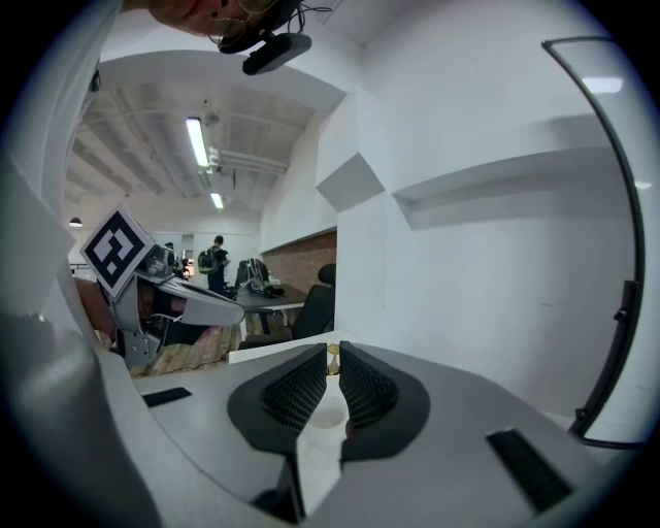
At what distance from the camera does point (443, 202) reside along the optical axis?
55.1 cm

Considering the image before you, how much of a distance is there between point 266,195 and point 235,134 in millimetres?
2064

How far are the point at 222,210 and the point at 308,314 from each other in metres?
4.661

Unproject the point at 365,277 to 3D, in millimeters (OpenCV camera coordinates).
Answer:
(154, 62, 714)

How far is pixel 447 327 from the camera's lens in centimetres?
53.5

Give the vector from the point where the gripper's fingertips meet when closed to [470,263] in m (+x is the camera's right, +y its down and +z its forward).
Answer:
(0.523, -0.058, 0.364)

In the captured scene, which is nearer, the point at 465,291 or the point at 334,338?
the point at 465,291

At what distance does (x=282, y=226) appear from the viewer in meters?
2.268

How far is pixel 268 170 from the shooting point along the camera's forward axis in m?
2.264

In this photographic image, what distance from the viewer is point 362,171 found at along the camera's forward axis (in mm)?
602

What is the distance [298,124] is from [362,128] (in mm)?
1759

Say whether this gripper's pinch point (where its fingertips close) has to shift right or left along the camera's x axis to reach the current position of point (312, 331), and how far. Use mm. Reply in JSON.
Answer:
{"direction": "left", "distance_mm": 130}

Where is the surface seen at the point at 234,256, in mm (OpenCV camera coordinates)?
(-2963, -256, 4275)

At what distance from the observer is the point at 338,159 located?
651 mm

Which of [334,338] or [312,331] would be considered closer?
[334,338]

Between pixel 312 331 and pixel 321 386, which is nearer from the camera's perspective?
pixel 321 386

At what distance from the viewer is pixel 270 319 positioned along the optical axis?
270.3 cm

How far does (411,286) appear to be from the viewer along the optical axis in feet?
2.270

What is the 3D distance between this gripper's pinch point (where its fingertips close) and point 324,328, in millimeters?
947

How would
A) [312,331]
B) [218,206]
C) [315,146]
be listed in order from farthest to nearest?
[218,206]
[315,146]
[312,331]

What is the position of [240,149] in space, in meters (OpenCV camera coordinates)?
(-1.539, -1.945, 2.045)

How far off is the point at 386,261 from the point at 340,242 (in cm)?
35.0

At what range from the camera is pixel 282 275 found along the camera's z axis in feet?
8.902

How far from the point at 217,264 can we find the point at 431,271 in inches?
115.24

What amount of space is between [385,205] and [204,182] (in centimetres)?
367.6

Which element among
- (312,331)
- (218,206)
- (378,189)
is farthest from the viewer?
(218,206)

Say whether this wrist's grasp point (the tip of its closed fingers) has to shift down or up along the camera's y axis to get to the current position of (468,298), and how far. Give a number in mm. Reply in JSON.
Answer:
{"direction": "down", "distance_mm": 75}
